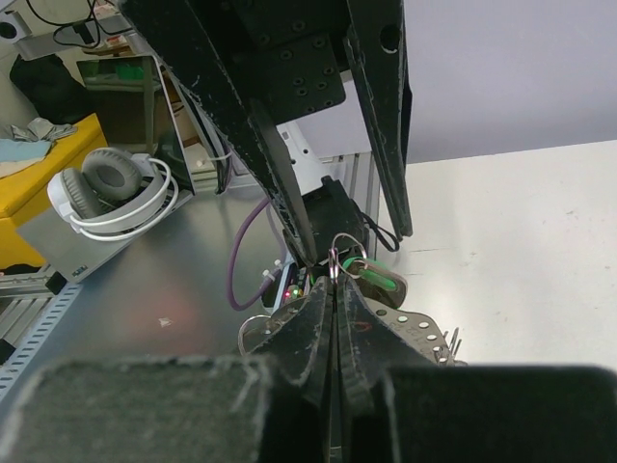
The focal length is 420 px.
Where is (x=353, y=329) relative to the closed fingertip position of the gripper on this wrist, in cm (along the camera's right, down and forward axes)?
(0.0, 0.3, -5.6)

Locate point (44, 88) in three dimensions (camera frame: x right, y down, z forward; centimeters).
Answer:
(-150.0, -81.8, 248.5)

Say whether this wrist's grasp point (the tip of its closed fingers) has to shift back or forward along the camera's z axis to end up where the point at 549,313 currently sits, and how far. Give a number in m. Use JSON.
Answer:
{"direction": "forward", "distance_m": 0.268}

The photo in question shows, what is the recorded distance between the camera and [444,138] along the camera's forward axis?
698 millimetres

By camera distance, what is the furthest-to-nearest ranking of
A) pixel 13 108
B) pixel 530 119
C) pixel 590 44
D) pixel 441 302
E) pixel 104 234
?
pixel 13 108 > pixel 104 234 > pixel 530 119 > pixel 590 44 > pixel 441 302

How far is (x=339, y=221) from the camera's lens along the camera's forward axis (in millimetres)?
433

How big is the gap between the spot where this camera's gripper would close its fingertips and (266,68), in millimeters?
97

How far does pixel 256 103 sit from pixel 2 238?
7.718ft

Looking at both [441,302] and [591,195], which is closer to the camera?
[441,302]

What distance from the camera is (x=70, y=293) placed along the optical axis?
0.670m

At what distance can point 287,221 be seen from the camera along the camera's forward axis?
0.179m

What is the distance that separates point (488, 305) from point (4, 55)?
2.969m

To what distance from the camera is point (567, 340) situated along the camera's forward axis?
389mm

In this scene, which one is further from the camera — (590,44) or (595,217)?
(590,44)

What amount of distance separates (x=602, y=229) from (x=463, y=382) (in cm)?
56.6

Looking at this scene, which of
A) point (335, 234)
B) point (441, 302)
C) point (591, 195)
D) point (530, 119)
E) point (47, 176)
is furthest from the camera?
point (47, 176)

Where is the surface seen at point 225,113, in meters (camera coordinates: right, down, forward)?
(-0.031, -0.044, 0.159)

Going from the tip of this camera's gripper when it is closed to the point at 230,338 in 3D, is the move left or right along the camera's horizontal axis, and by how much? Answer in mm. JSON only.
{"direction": "left", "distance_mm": 104}

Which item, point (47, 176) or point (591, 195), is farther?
point (47, 176)

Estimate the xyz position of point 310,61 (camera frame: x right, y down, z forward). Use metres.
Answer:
(0.001, -0.074, 0.180)

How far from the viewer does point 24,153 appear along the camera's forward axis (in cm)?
230.9

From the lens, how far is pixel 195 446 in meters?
0.030

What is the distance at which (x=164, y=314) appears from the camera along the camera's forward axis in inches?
22.74

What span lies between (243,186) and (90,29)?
1.083 ft

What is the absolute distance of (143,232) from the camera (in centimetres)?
70.9

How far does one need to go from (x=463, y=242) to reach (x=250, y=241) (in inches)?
12.36
